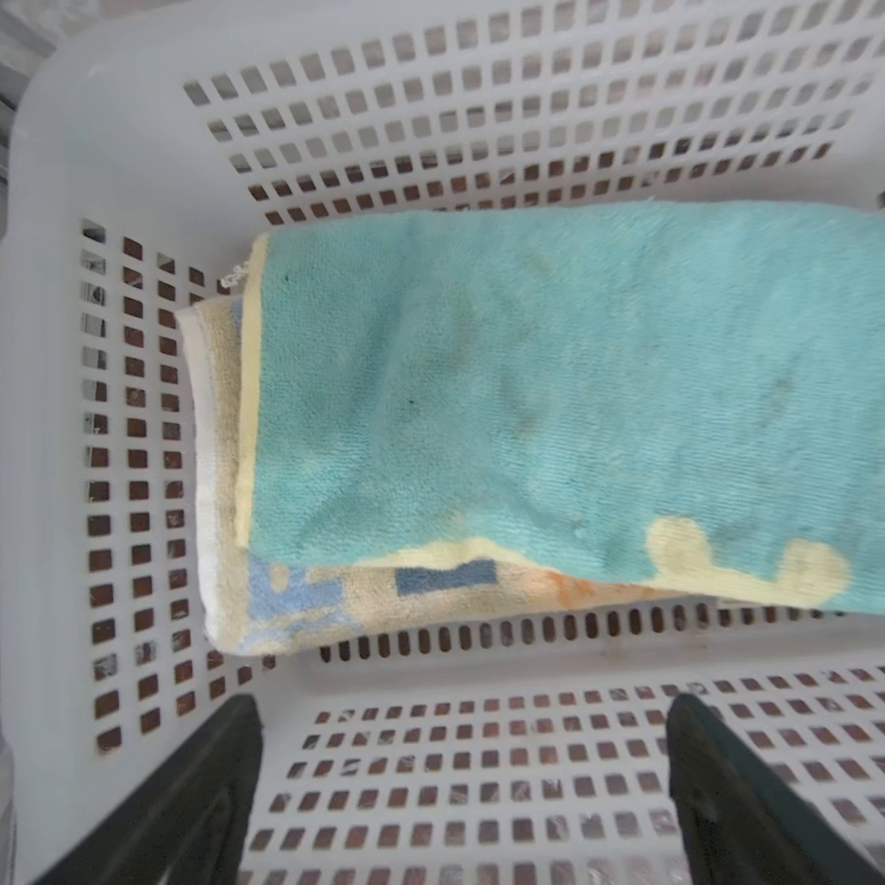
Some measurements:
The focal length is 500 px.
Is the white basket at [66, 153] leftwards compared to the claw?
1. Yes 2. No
1. Yes
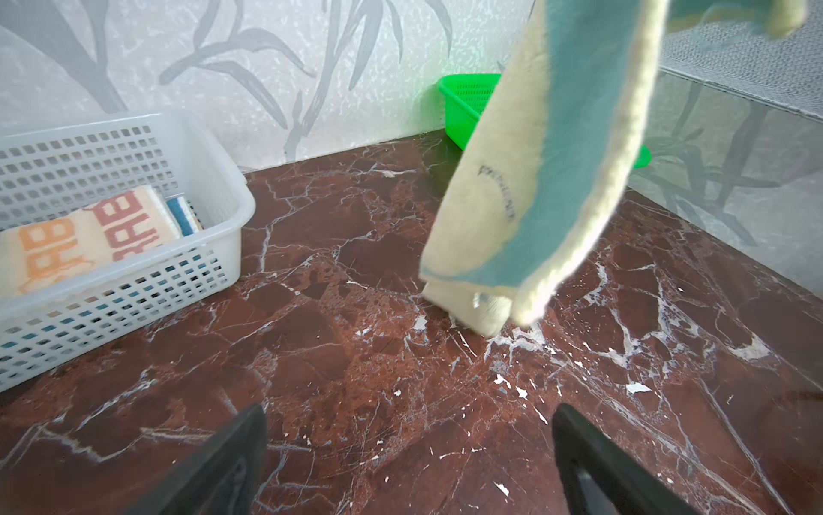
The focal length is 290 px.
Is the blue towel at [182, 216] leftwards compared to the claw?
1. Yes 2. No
1. Yes
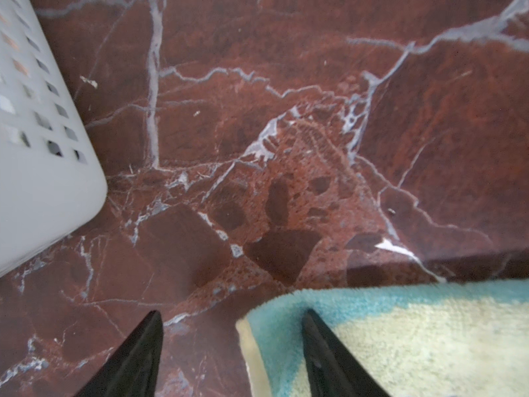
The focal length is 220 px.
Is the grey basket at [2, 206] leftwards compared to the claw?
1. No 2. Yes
2. Yes
